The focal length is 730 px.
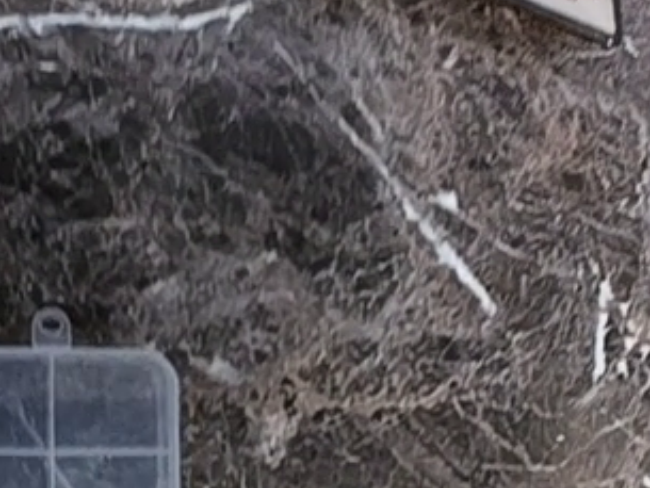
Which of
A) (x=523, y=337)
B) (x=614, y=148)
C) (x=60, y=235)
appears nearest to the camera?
(x=60, y=235)

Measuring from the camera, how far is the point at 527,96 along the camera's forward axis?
279 millimetres

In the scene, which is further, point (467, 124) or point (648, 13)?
point (648, 13)

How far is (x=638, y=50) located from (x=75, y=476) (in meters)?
0.298

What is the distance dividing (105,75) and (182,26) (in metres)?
0.031

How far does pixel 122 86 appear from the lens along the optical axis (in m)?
0.213

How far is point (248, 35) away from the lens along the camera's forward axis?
0.234 m

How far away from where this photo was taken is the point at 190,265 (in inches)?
8.23

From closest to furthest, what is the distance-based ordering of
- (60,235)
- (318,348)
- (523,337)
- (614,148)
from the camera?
(60,235) → (318,348) → (523,337) → (614,148)

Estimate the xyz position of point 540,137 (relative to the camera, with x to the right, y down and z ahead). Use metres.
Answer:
(0.084, -0.042, 0.276)

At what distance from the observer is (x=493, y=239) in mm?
256

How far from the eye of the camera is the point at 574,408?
0.256m

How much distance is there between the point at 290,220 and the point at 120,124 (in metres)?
0.059

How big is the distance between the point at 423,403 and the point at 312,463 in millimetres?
43

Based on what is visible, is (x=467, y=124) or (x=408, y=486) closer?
(x=408, y=486)

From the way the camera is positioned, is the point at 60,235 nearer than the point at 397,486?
Yes

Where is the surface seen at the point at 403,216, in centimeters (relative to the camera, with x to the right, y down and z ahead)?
(2.6, -0.9, 24.2)

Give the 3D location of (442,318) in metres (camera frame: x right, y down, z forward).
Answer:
(0.039, 0.024, 0.240)

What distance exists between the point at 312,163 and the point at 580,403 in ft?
0.435

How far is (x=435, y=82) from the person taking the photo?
26.1 centimetres

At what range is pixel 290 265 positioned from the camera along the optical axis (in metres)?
0.222

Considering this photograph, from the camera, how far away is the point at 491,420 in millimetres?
240

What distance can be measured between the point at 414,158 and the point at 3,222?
0.135 metres
